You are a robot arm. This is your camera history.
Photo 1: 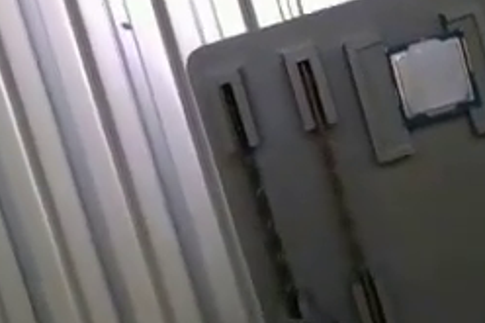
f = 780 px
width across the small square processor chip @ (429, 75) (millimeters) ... 34
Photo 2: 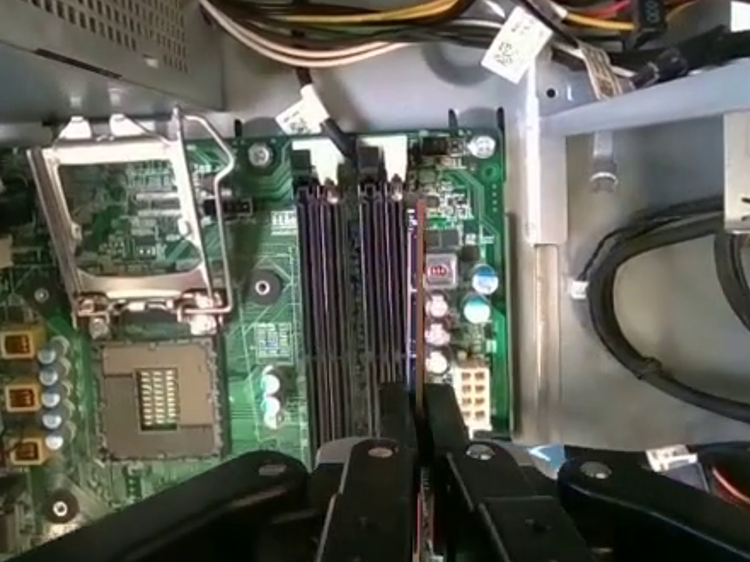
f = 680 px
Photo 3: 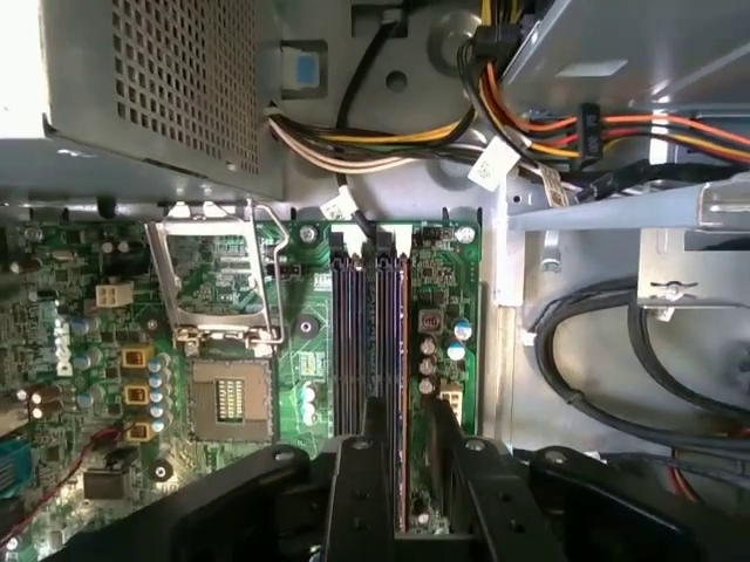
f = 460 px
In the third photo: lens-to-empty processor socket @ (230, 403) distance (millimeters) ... 223
